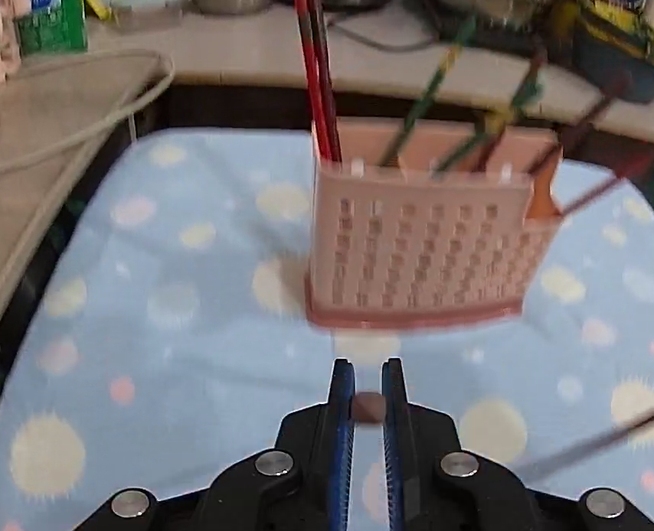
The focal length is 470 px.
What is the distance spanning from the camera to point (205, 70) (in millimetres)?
607

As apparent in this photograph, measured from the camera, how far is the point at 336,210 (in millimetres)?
286

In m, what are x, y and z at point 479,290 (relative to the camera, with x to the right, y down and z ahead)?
(0.117, 0.020, 0.351)

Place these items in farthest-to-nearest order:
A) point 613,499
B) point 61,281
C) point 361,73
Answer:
point 361,73
point 61,281
point 613,499

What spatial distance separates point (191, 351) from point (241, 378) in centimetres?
4.5

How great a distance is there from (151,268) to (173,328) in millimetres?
70

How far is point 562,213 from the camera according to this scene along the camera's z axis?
319mm

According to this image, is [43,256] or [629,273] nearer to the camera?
[43,256]

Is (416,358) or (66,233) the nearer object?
(416,358)

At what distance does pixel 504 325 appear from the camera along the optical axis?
0.375m

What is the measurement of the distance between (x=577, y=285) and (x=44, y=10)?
79.6 cm

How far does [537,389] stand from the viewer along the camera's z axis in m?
0.333

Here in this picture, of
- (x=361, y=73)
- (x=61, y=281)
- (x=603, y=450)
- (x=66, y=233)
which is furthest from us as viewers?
(x=361, y=73)

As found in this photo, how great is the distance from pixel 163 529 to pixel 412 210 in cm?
24.7

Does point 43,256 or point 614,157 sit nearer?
point 43,256

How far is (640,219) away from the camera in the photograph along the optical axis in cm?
50.3

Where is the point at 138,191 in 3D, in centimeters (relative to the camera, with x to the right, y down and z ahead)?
(-20.0, -7.6, 46.7)

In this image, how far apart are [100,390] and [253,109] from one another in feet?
1.788

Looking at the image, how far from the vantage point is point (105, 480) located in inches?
10.42

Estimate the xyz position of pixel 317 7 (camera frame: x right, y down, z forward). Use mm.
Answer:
(-9, -163, 266)

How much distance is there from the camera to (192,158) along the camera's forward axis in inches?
20.27

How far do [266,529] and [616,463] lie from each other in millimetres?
333

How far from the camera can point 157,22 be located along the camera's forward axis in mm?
705
